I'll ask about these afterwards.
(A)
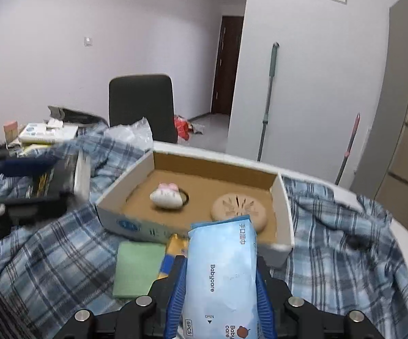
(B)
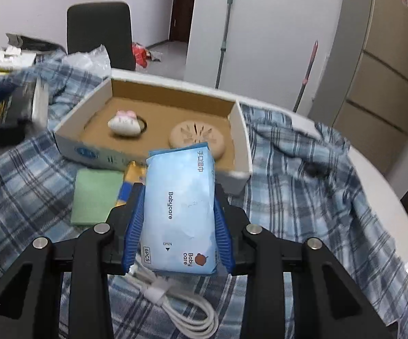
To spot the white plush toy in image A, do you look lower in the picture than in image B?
yes
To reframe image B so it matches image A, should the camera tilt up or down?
up
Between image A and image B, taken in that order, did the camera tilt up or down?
down
